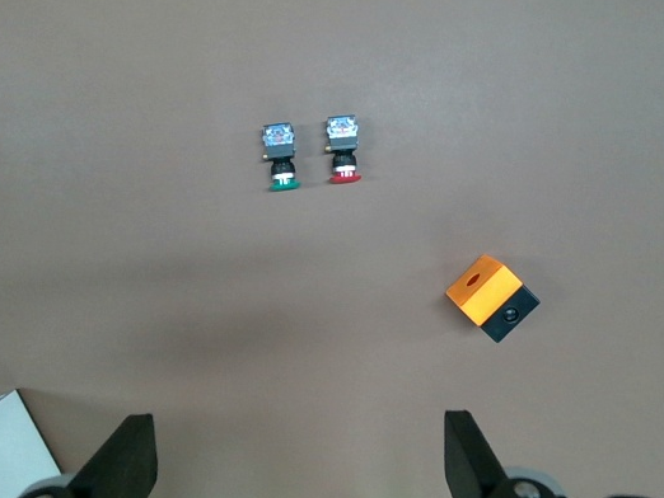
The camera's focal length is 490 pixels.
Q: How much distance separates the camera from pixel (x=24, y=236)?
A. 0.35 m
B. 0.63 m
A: B.
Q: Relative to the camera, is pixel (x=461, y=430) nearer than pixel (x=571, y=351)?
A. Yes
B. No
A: A.
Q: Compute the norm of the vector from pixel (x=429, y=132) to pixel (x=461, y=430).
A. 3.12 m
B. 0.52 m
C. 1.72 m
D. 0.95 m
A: B.
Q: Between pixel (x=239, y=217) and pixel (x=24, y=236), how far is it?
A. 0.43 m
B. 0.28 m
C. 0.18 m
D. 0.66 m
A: B.
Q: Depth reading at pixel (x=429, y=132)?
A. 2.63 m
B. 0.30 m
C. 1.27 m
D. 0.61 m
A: D.
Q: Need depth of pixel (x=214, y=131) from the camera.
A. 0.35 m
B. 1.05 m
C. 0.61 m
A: C.
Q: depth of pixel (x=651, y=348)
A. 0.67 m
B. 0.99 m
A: A.
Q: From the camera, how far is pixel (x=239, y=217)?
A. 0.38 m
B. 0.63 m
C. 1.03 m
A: B.
